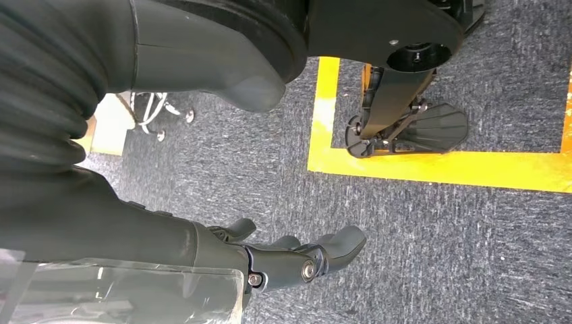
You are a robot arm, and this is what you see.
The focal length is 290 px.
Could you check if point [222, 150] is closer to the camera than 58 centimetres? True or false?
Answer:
false
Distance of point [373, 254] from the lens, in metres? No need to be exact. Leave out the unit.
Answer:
0.57
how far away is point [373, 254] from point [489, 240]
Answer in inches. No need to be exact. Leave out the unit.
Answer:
8
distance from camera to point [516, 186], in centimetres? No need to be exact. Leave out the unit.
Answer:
45
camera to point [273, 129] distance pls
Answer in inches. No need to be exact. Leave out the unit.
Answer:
31
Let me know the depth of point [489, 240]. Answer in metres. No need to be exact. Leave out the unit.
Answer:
0.46
